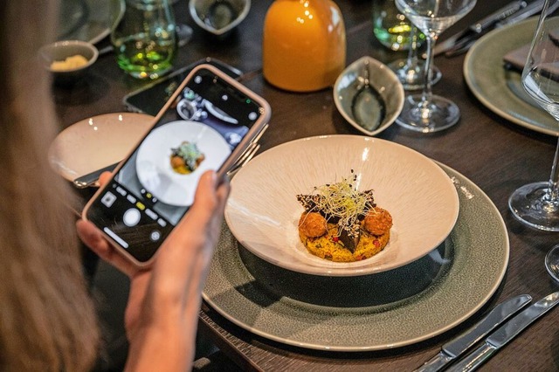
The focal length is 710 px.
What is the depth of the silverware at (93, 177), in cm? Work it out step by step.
Edges: (72, 182), (119, 164)
Actual size parallel to the image plane ≈ 6.7 cm
Size in the image = √((119 − 72)² + (182 − 164)²) = 50 px
Depth = focal length × actual size / size in the image = 710 × 6.7 / 50 = 95.1 cm
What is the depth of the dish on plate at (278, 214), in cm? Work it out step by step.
Edges: (226, 205), (459, 205)
Actual size parallel to the image plane ≈ 28.9 cm
Size in the image = 459 − 226 = 233 px
Depth = focal length × actual size / size in the image = 710 × 28.9 / 233 = 88.1 cm
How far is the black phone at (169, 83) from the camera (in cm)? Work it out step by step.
Edges: (126, 109), (229, 65)
Actual size parallel to the image plane ≈ 18.0 cm
Size in the image = √((229 − 126)² + (109 − 65)²) = 112 px
Depth = focal length × actual size / size in the image = 710 × 18.0 / 112 = 114.1 cm
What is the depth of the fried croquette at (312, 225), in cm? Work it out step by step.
Edges: (297, 225), (327, 225)
Actual size parallel to the image plane ≈ 3.4 cm
Size in the image = 327 − 297 = 30 px
Depth = focal length × actual size / size in the image = 710 × 3.4 / 30 = 80.5 cm
